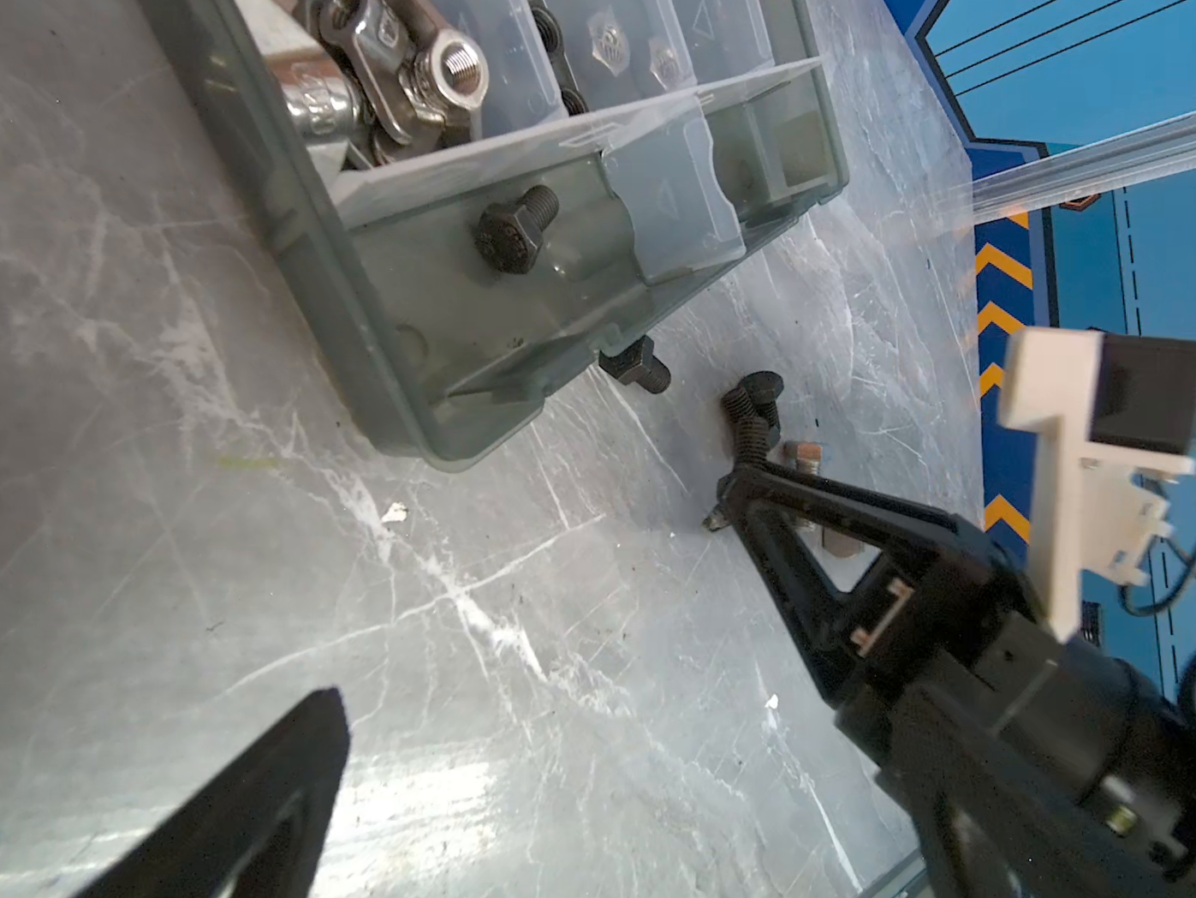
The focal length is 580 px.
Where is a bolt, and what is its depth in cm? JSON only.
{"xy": [511, 225], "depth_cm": 19.4}
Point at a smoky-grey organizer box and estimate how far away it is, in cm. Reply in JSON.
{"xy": [699, 158], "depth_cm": 22.6}
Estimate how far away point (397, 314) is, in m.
0.185
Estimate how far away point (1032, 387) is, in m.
0.178
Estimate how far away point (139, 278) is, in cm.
14.2
